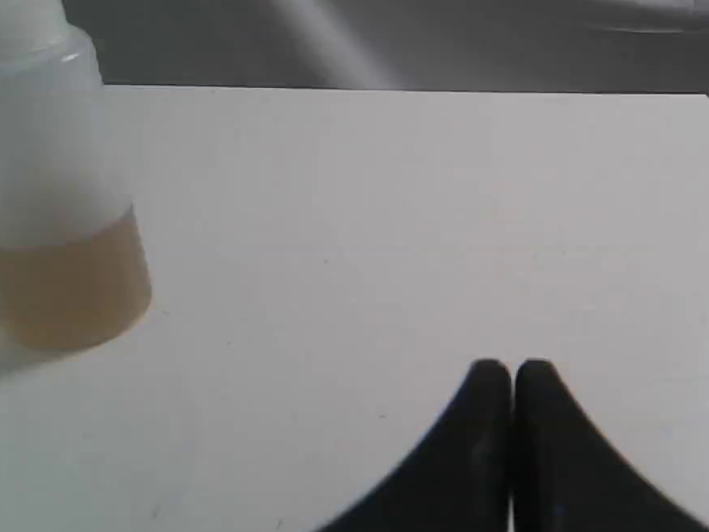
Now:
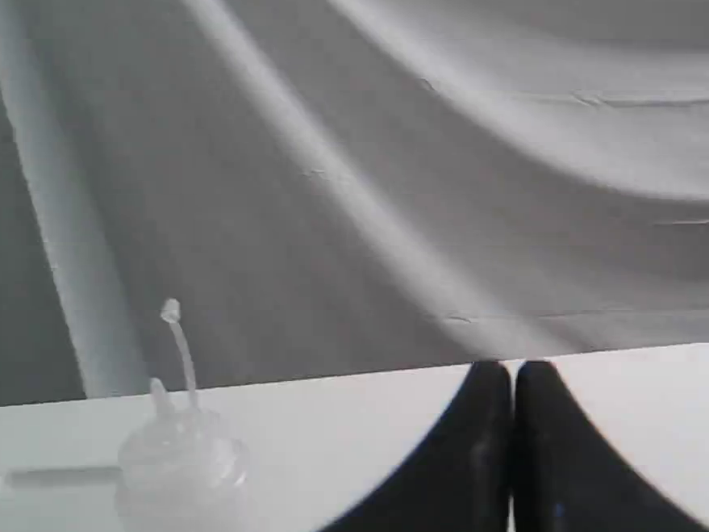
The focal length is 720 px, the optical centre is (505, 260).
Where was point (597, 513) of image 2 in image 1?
on the gripper
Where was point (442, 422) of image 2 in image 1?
on the gripper
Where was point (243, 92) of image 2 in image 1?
out of view
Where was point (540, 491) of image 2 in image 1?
on the gripper
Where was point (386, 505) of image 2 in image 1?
on the gripper
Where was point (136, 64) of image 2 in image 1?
out of view
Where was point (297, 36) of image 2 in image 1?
out of view
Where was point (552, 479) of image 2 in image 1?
on the gripper
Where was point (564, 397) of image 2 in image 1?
on the gripper
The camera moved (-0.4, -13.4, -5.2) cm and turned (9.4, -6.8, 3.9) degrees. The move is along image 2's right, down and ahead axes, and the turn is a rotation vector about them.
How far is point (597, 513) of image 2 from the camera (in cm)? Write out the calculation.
Match in image 1: it moves with the camera, so can't triangulate
Estimated depth ≈ 7.1 cm
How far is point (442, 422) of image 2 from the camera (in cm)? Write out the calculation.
Match in image 1: it moves with the camera, so can't triangulate
Estimated depth ≈ 9.4 cm
